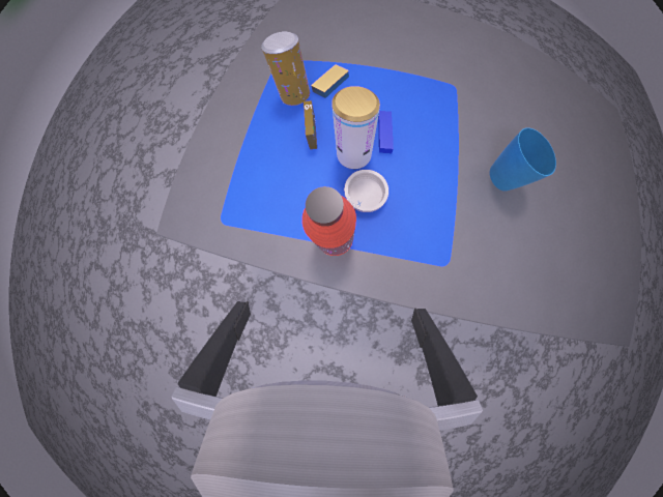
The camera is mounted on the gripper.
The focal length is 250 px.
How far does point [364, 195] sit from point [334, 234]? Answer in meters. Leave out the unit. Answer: 0.16
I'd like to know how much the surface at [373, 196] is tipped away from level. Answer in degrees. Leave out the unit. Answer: 0
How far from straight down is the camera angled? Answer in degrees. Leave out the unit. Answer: 7
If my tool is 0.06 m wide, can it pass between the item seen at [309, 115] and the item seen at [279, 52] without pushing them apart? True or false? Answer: false
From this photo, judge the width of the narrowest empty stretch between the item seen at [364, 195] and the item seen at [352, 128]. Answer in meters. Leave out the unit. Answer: 0.01
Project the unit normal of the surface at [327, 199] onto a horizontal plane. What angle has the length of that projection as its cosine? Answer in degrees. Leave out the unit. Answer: 90
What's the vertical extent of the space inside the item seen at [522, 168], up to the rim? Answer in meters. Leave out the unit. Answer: 0.10
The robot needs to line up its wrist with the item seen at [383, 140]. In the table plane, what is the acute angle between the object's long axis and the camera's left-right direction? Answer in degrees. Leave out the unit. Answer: 87
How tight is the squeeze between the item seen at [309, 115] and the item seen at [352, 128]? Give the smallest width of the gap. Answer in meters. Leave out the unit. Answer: 0.03
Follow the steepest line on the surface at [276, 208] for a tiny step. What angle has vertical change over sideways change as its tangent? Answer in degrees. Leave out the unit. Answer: 0
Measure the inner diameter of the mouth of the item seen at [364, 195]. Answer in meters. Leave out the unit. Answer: 0.05
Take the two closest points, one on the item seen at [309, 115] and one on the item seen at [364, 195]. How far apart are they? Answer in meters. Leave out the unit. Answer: 0.08
